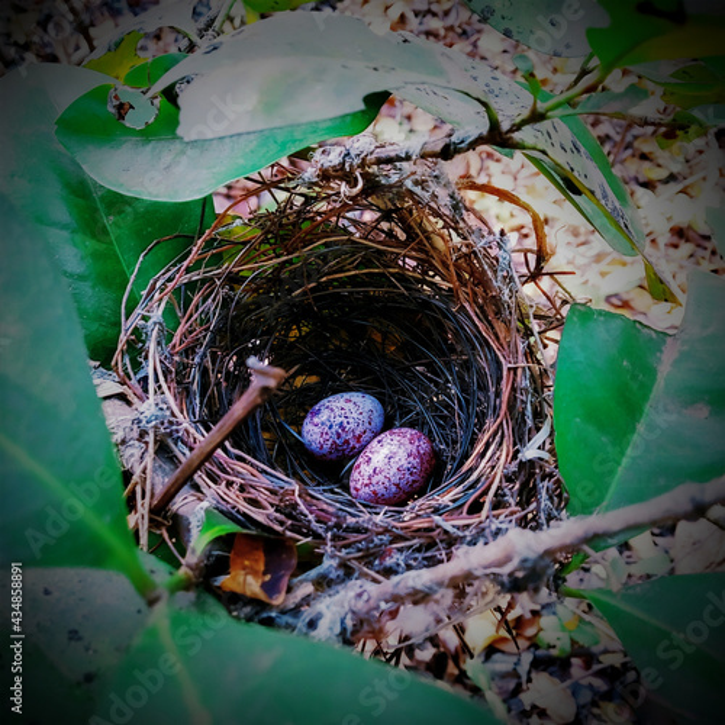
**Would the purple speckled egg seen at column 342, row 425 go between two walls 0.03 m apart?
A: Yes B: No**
A

